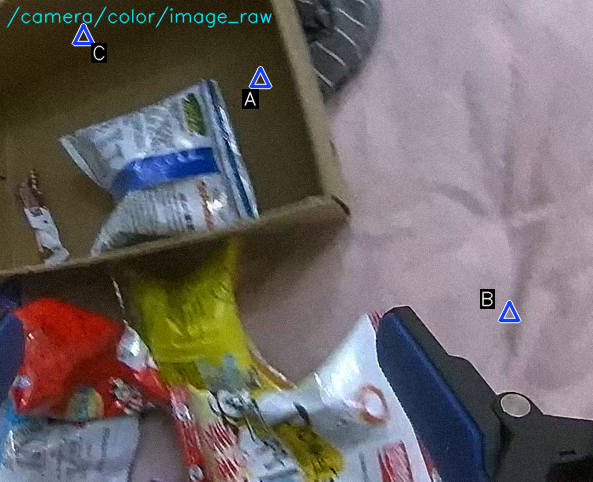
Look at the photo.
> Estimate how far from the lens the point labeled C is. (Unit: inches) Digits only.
11.0
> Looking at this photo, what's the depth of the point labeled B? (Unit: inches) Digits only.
8.4
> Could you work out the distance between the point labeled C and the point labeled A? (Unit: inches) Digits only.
5.5
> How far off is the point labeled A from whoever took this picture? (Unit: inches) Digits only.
11.1
